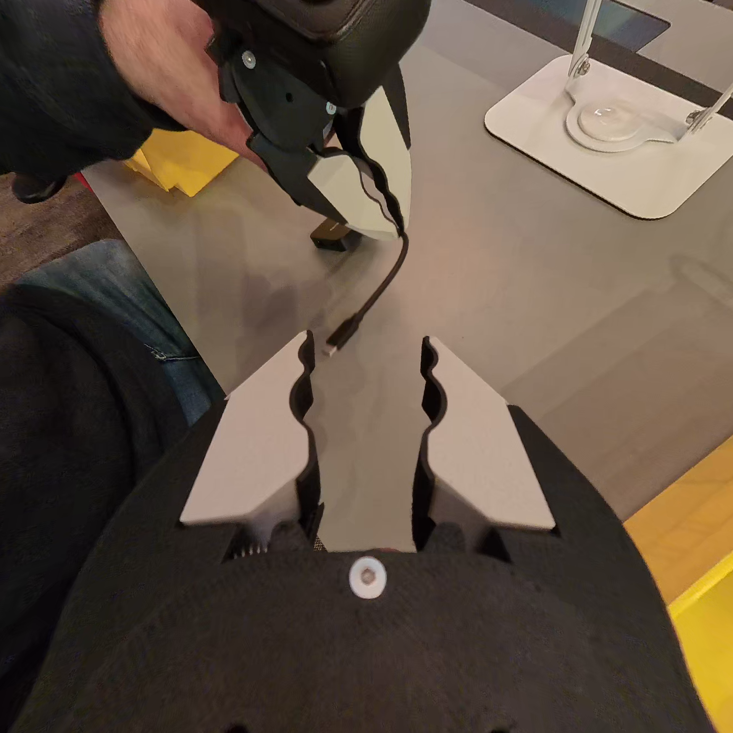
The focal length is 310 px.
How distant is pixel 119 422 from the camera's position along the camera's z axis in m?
0.256

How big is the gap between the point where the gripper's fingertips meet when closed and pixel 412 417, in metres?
0.131

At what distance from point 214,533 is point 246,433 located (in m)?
0.026

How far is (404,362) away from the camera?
0.918ft

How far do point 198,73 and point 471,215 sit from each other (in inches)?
10.14

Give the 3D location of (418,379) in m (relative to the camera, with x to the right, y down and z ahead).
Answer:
(0.047, 0.012, 0.273)

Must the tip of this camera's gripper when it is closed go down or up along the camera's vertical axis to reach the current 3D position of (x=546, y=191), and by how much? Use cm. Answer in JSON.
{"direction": "up", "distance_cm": 17.0}

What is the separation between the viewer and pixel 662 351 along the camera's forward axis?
26.0 cm

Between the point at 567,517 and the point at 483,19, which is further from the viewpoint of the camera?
the point at 483,19

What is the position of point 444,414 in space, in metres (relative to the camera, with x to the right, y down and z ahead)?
(0.022, 0.014, 0.088)

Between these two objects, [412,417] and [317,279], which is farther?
[317,279]

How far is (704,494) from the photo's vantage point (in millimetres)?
188

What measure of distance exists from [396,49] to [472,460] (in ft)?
0.389

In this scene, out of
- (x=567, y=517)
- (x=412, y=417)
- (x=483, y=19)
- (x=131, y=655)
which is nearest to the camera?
(x=131, y=655)

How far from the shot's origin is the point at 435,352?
0.117 metres

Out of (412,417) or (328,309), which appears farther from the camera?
(328,309)

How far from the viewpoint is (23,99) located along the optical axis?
18.0 cm

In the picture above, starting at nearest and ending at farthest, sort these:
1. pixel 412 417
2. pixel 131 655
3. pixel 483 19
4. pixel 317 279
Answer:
pixel 131 655 < pixel 412 417 < pixel 317 279 < pixel 483 19

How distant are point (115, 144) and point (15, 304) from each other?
243mm

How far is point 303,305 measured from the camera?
30.9cm

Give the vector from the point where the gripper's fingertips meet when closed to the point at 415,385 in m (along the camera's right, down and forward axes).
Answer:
(0.043, 0.032, 0.119)

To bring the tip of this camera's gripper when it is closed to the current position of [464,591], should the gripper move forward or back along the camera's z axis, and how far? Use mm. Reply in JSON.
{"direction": "back", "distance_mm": 104}

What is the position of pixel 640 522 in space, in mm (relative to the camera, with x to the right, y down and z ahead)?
(186, 105, 208)

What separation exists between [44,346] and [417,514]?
1.095 feet

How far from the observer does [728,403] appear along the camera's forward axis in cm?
24.2

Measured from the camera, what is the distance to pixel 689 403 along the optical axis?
0.803ft

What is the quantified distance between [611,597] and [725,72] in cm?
60.7
